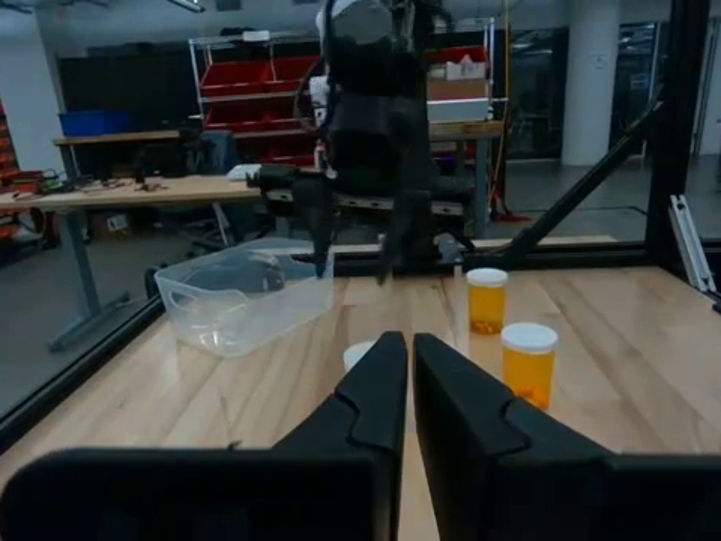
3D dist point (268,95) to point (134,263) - 1.82 metres
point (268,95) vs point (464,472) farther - Point (268,95)
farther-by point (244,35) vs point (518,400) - 4.67 metres
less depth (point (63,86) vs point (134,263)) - Point (134,263)
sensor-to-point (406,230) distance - 0.41 metres
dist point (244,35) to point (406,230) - 5.02 metres
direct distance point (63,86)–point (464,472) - 5.97 metres
